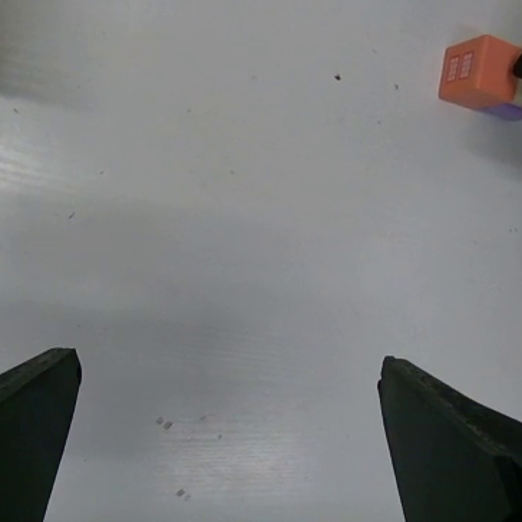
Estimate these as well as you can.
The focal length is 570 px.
lens-to-purple block at column 511, row 112 distance:
13.2 inches.
the orange block at column 479, row 79 grasp width:
1.6 inches.
